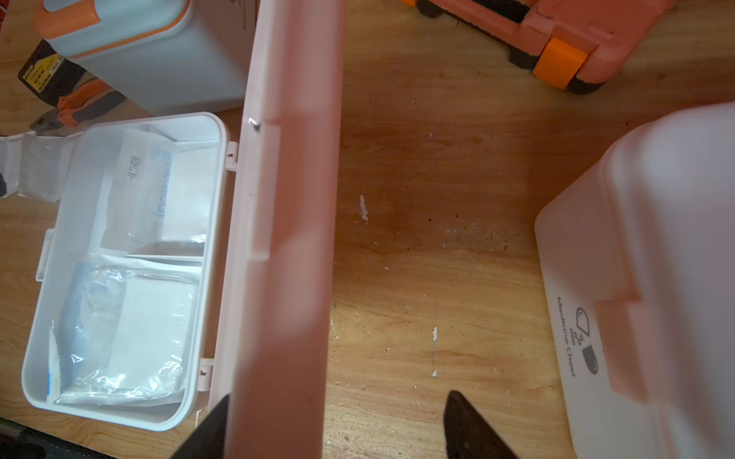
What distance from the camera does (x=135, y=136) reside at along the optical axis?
0.26m

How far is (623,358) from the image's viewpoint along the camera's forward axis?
0.551 ft

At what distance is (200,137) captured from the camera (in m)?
0.26

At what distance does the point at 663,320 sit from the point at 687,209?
0.05 metres

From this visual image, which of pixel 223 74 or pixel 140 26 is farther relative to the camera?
pixel 223 74

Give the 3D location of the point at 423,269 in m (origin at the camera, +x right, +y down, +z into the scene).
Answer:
(0.055, 0.038, 0.313)

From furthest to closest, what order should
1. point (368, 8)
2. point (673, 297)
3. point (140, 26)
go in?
point (368, 8) → point (140, 26) → point (673, 297)

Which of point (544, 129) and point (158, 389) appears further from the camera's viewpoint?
point (544, 129)

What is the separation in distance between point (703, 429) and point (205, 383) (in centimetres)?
25.4

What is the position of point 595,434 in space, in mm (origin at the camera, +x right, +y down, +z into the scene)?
(157, 133, 220)

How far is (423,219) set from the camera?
0.32m

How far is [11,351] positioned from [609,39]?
0.75 metres

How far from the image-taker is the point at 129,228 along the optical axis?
9.59 inches

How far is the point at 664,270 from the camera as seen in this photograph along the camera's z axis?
0.484ft

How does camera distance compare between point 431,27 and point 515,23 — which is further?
point 431,27

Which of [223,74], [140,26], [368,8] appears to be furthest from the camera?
[368,8]

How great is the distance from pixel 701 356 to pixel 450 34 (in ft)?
1.15

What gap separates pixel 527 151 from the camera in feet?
1.06

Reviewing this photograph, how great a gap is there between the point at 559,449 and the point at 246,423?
0.30 metres

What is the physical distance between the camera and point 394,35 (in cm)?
38.0

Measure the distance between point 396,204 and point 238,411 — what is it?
0.28 meters

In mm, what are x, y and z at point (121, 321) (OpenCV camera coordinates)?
(-201, 70, 230)

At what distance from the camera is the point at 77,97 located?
0.43m
